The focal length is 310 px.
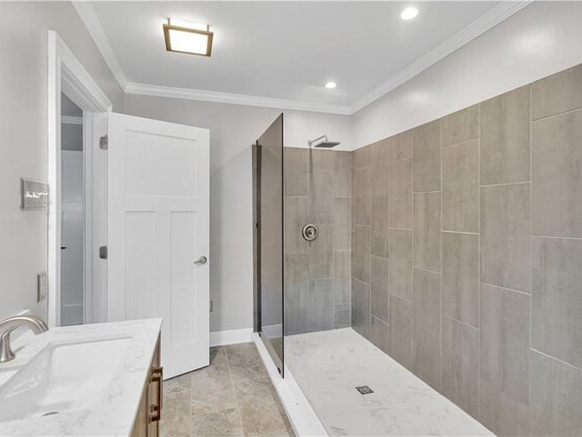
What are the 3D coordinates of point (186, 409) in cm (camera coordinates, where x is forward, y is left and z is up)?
(209, 70, -128)

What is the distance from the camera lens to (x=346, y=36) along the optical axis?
6.80 feet

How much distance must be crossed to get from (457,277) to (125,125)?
255cm

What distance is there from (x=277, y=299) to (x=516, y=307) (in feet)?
5.43

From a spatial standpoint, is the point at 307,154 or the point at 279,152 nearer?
the point at 279,152

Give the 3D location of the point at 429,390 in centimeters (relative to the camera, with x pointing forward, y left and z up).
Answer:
(228, -101, -125)

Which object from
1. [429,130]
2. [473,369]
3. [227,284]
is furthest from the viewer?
[227,284]

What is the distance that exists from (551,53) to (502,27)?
38 cm

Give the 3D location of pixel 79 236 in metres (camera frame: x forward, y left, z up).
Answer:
(3.57, 2.43, -0.20)

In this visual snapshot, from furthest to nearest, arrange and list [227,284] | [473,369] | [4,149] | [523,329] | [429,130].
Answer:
[227,284]
[429,130]
[473,369]
[523,329]
[4,149]

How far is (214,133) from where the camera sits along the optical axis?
10.1ft

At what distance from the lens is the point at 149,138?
236cm

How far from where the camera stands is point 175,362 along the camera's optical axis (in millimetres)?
2489

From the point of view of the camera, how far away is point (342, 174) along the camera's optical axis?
11.2ft

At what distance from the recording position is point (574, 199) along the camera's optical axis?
143 cm

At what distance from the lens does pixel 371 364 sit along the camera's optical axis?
2687mm

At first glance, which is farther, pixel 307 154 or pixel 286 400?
pixel 307 154

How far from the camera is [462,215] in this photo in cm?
203

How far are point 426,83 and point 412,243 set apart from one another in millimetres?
1235

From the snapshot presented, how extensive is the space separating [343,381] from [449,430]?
770mm

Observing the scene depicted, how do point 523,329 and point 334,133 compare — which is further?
point 334,133

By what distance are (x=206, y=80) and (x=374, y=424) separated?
2900mm

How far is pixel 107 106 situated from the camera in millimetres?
2178
